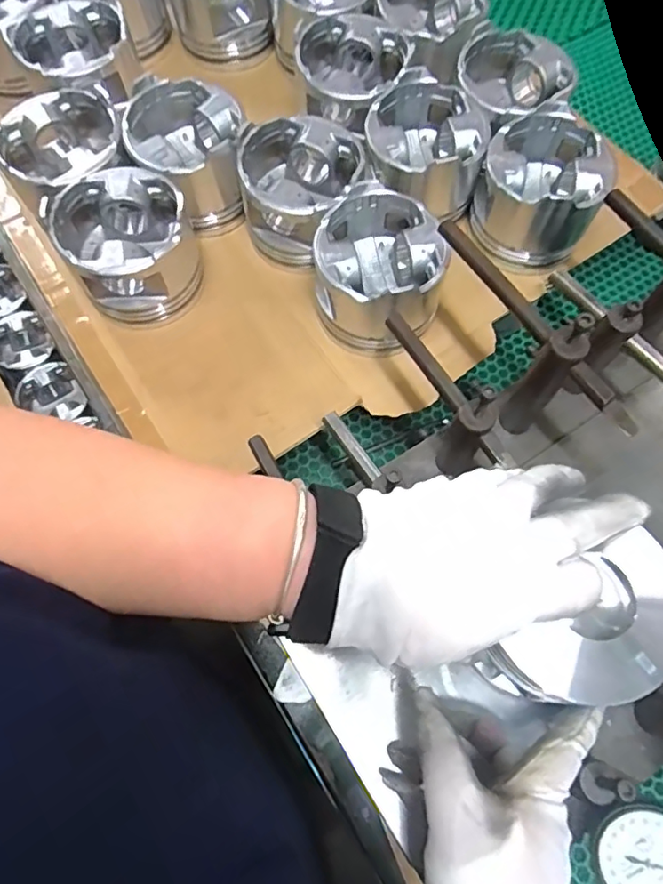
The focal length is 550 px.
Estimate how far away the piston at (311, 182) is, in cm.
47.1
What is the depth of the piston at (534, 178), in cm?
48.0
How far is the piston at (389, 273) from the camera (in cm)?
43.7
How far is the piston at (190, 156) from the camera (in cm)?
48.7
